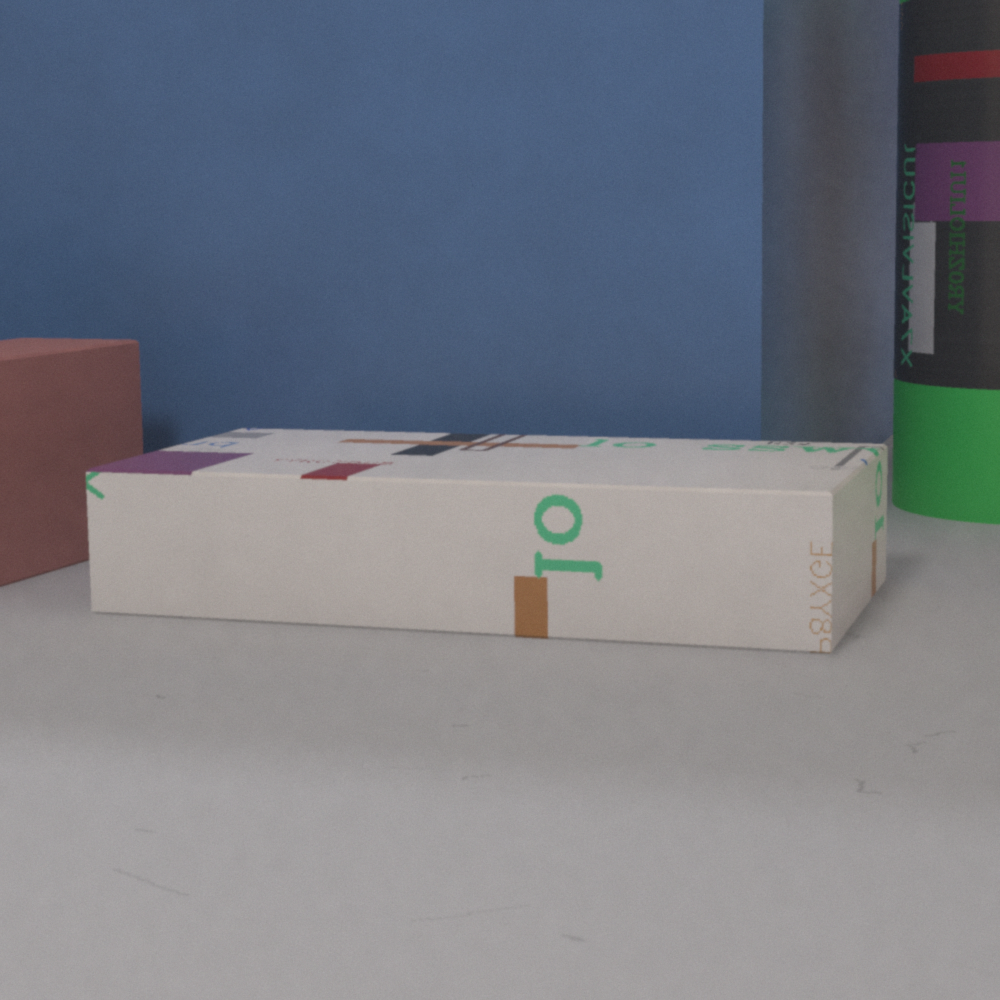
Prompt: How far is it from the box near (498, 535) over to the point at (741, 48)?
Response: It comes to 17.4 cm.

Prompt: Is the box near (498, 535) nearer to the point the photo was taken from than the point at (10, 439)?
Response: Yes.

Prompt: Report the depth value at the point at (780, 735).
Response: 38.5 cm or so.

Prompt: Which of the point at (954, 352) or the point at (778, 466) is the shorter distance from the camera?
Response: The closer one is the point at (778, 466).

Prompt: Is the point at (669, 800) more remote from the camera than the point at (741, 48)?
Response: No.

Prompt: Tell me the distance between the camera and the point at (177, 122).
Response: 61.8 cm from the camera.

Prompt: what's the real distance the point at (780, 735) to the point at (954, 352)
Response: Around 26.6 cm, point to point.

